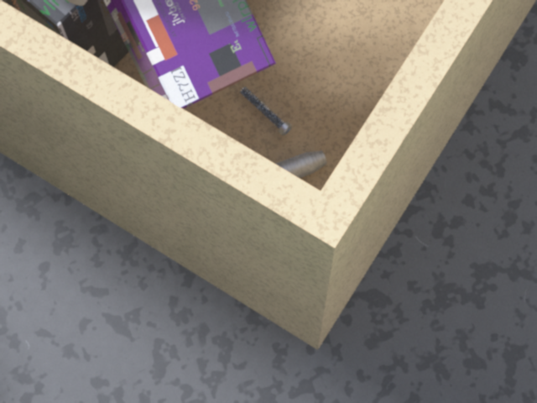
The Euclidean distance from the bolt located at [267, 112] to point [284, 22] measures 46 millimeters.
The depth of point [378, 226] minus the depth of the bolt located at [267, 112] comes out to -86 millimeters.
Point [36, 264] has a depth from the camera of 517 millimeters.
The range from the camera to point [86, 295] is 513 millimeters.
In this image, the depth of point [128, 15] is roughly 429 millimeters.
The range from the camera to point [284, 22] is 546 millimeters.
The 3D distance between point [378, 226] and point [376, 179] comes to 96 millimeters.
